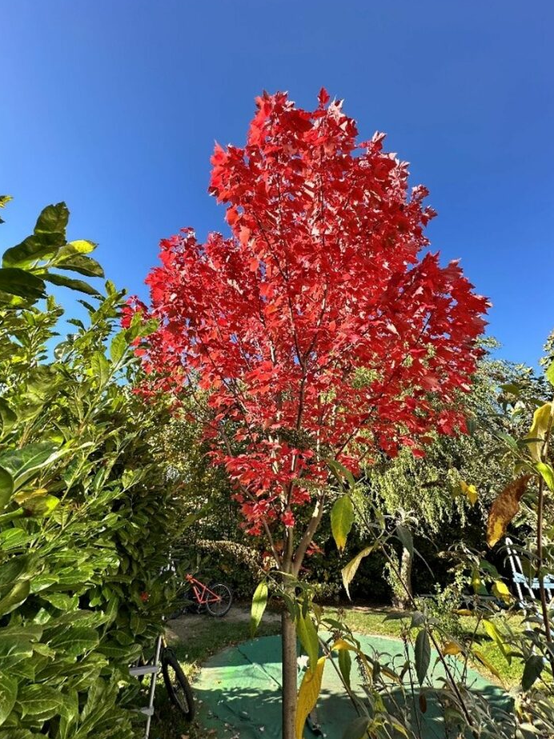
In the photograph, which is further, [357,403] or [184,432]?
[184,432]

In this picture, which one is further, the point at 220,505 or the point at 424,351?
the point at 220,505

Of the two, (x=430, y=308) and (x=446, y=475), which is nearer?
(x=430, y=308)

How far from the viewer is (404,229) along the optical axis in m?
2.13

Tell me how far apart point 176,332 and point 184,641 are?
549 centimetres

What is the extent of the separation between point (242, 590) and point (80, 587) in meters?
8.63

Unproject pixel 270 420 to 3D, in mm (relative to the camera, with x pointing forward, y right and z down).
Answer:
(2528, -39, 337)

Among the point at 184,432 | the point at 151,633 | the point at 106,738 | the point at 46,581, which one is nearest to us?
the point at 46,581

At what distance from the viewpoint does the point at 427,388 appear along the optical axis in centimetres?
213

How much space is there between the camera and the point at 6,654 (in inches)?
22.7

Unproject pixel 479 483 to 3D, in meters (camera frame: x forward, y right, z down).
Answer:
(7.15, 3.81, 2.14)

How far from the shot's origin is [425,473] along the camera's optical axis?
23.6ft

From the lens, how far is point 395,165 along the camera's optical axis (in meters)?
2.17

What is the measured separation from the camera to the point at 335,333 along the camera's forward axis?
242 cm

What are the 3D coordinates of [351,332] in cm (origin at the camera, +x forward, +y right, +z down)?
(221, 43, -22)

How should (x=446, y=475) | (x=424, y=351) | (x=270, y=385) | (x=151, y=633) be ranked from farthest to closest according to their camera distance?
(x=446, y=475) → (x=270, y=385) → (x=424, y=351) → (x=151, y=633)

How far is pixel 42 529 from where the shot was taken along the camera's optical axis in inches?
33.2

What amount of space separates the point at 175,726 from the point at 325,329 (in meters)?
3.71

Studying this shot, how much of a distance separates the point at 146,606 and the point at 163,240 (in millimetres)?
2319

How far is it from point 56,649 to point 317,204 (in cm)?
224

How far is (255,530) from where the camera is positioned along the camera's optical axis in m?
2.90

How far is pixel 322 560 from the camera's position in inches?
341

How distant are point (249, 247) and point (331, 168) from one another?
0.63 m
